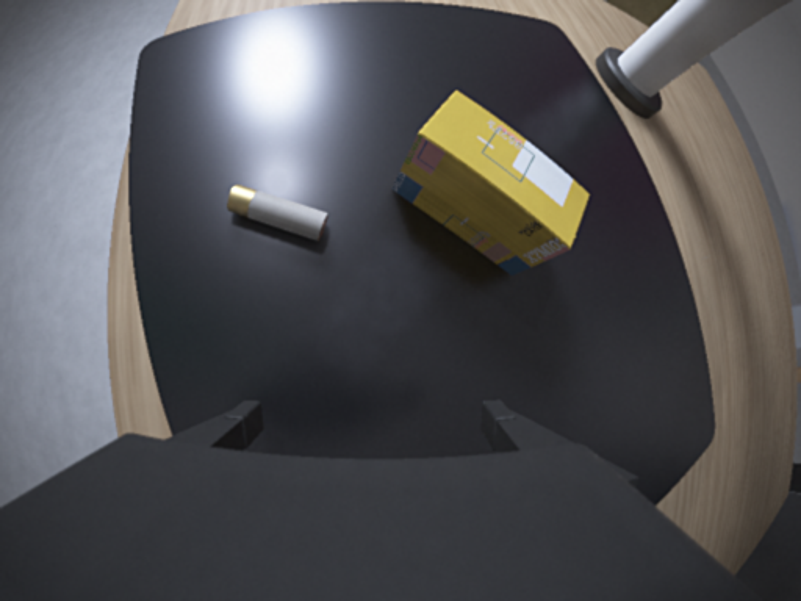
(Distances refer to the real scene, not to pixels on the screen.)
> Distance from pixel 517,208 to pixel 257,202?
Approximately 0.12 metres.
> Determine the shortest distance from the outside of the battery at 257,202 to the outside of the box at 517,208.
Approximately 0.04 metres.
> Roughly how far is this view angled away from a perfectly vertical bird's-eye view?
Approximately 17°.
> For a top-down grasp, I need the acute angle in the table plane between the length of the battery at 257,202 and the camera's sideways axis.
Approximately 16°.
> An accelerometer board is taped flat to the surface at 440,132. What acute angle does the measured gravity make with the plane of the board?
Approximately 90°.
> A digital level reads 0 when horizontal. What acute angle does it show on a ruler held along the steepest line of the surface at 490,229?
Approximately 90°.
